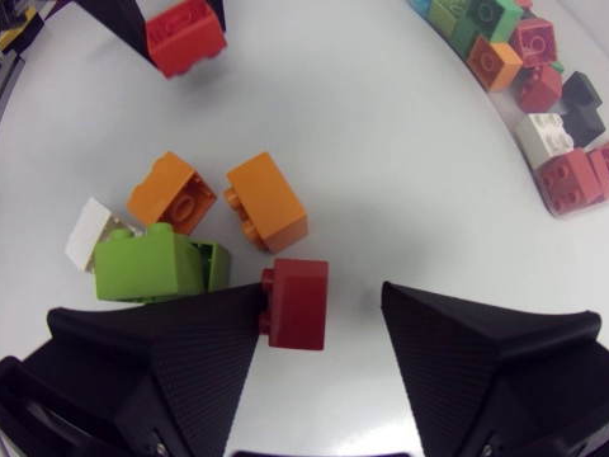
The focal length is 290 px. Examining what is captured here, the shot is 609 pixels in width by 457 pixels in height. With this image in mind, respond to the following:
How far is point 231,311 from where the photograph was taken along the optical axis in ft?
0.276

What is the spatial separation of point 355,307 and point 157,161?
109 millimetres

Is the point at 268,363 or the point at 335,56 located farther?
the point at 335,56

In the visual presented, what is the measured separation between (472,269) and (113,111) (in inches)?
9.77

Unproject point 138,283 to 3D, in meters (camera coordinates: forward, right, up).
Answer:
(0.077, -0.051, -0.017)

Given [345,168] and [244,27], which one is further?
[244,27]

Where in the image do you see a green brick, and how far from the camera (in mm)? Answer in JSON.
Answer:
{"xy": [151, 264], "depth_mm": 78}

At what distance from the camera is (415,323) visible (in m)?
0.083

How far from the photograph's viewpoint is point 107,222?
10.7 cm

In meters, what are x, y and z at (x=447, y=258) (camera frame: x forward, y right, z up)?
(0.129, 0.070, -0.015)

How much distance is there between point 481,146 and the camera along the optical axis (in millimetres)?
146

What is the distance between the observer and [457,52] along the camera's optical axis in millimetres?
166

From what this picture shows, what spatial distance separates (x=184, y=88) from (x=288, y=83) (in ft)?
0.230

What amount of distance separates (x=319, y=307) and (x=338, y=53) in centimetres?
16.0

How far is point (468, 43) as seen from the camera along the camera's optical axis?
0.148 m

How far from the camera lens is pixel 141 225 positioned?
0.452 ft

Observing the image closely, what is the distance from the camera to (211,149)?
0.487ft

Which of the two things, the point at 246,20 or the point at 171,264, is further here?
the point at 246,20

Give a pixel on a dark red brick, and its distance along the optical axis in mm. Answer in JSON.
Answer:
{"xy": [298, 302], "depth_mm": 98}
